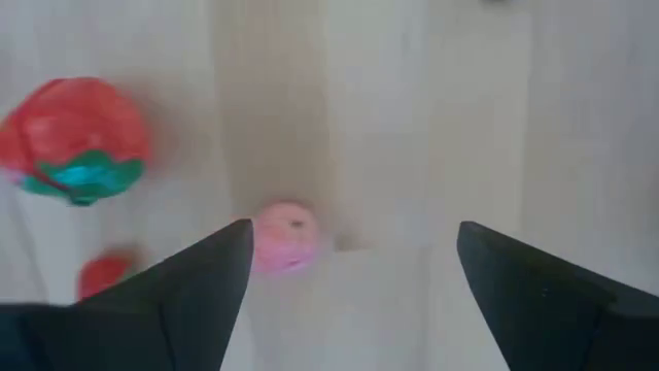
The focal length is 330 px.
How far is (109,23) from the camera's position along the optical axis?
138mm

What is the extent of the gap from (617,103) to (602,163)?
0.094 ft

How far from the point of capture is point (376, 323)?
0.582 feet

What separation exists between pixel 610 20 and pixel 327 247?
0.543ft

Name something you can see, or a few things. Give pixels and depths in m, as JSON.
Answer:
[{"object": "red strawberry", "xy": [72, 139], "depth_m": 0.112}]

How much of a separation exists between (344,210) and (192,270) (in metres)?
0.101

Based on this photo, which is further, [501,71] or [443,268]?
[443,268]

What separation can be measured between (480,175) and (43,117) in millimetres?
176

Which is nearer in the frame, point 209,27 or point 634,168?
point 209,27

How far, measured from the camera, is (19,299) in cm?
16.2

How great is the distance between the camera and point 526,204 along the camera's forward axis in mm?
167

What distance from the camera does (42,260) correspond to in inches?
6.25

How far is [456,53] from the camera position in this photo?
0.488 feet

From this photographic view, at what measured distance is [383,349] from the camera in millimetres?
181

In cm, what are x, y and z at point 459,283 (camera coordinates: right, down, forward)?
(6.8, 5.1, 17.5)

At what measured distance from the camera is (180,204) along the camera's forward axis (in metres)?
0.157

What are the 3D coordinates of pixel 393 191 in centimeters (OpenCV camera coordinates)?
(3.1, 0.3, 16.2)
